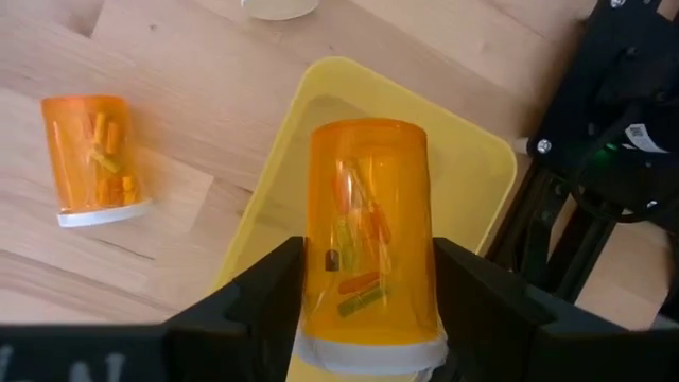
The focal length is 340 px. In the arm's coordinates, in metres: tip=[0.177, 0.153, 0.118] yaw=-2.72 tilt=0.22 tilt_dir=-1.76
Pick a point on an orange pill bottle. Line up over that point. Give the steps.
Orange pill bottle: at (369, 212)
Spot straight below the gripper: (371, 250)
Offset right in the picture ≈ -0.005 m
Offset up in the picture ≈ 0.016 m
Picture right, in the arm's axes = (cos(yaw), sin(yaw)) = (cos(-2.72), sin(-2.72)) = (-0.912, -0.409)
Picture up, in the arm's axes = (-sin(yaw), cos(yaw)) = (0.409, -0.912)
Move = offset right × picture right + offset up × picture up = -0.005 × (-0.912, -0.409) + 0.016 × (0.409, -0.912) = (0.011, -0.013) m
New position = tip + move = (0.177, 0.153) + (0.011, -0.013) = (0.188, 0.140) m
Length of the move = √(0.011² + (-0.013)²) = 0.017 m
Lined up before the move (within 0.02 m)? 0.017 < 0.02, so yes
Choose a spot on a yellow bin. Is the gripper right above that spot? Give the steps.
Yellow bin: at (483, 169)
Spot straight below the gripper: (371, 250)
Offset right in the picture ≈ 0.112 m
Offset up in the picture ≈ 0.010 m
Picture right, in the arm's axes = (cos(yaw), sin(yaw)) = (cos(-2.72), sin(-2.72)) = (-0.912, -0.409)
Picture up, in the arm's axes = (-sin(yaw), cos(yaw)) = (0.409, -0.912)
Move = offset right × picture right + offset up × picture up = 0.112 × (-0.912, -0.409) + 0.010 × (0.409, -0.912) = (-0.098, -0.055) m
New position = tip + move = (0.177, 0.153) + (-0.098, -0.055) = (0.079, 0.098) m
Length of the move = √((-0.098)² + (-0.055)²) = 0.112 m
Lined up (within 0.02 m)? 0.112 ≥ 0.02, so no
